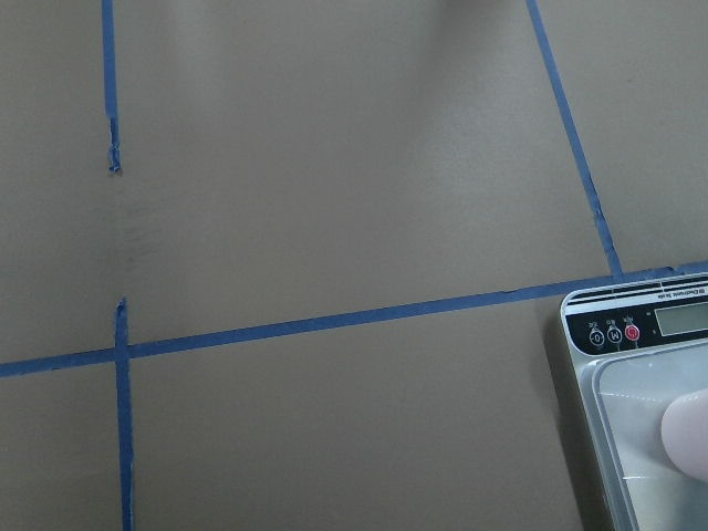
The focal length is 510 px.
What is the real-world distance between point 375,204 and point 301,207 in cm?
6.2

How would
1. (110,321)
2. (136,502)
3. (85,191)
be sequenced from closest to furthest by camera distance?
(136,502) → (110,321) → (85,191)

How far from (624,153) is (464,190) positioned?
156mm

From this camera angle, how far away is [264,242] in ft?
1.359

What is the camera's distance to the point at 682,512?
0.349m

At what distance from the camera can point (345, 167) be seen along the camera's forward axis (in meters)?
0.438

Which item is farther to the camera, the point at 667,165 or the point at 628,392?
the point at 667,165

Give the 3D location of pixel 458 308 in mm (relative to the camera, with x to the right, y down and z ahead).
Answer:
(83, 32, 412)

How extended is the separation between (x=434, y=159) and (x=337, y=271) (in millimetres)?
131

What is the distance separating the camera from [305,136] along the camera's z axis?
0.442m

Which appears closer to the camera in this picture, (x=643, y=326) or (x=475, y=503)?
(x=475, y=503)

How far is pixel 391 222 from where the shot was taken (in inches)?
16.81

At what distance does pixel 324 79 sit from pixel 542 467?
0.367m

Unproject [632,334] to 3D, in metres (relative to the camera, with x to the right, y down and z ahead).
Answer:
(0.214, 0.051, 0.396)

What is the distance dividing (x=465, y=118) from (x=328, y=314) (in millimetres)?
215

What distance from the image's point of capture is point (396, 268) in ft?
1.369

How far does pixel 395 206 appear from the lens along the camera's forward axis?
432 mm

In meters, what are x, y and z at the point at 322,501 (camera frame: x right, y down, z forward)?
(-0.023, 0.166, 0.366)

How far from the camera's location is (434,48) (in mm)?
477

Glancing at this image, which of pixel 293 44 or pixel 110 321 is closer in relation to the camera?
pixel 110 321

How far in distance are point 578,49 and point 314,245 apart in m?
0.319

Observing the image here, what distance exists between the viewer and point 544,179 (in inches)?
17.68

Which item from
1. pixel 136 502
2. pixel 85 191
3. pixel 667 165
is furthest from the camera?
pixel 667 165
